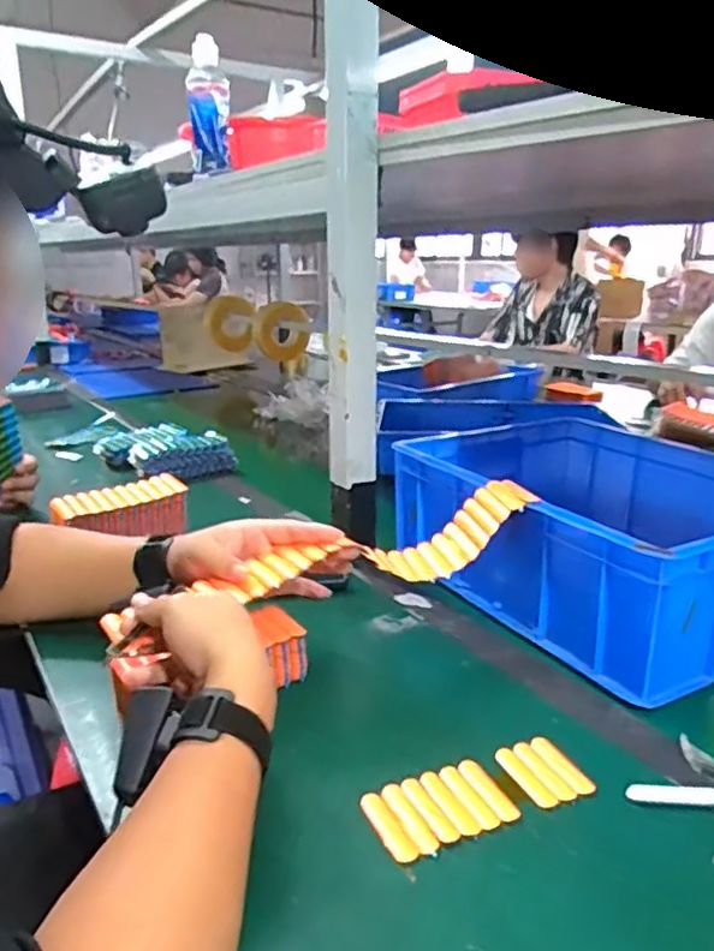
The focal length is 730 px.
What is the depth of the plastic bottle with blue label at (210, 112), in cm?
118.4
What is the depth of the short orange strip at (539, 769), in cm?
51.7
